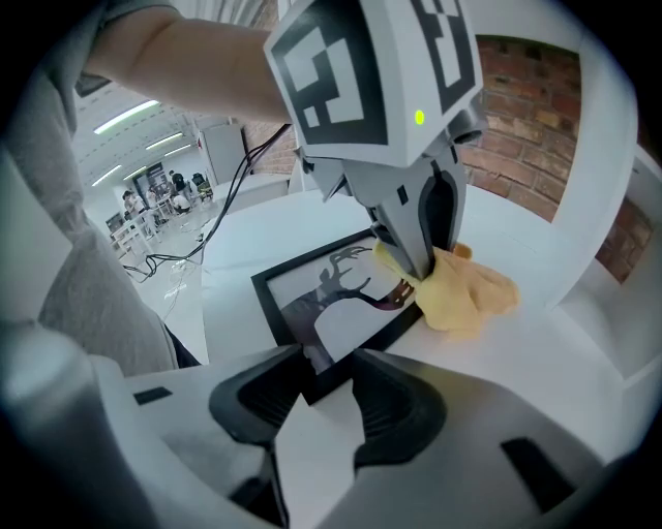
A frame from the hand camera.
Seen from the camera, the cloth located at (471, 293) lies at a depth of 4 in.
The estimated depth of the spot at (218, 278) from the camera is 8 in.
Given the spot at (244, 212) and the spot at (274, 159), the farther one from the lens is the spot at (274, 159).
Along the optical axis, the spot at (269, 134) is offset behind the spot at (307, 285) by 36 in.
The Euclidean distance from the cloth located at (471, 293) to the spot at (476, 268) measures 1 in.
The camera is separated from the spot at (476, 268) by 4 in.
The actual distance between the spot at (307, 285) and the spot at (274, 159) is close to 62 in.
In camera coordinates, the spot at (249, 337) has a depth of 5 in.
